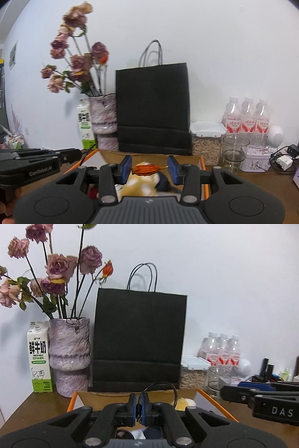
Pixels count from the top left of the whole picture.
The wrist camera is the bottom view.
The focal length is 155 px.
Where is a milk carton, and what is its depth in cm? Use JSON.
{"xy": [39, 358], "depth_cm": 41.9}
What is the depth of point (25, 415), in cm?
31.5
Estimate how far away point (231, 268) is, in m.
0.500
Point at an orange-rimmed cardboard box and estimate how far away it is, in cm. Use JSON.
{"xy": [72, 402], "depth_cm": 29.6}
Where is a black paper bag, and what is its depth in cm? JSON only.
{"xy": [140, 340], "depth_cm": 43.3}
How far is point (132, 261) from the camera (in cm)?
46.5
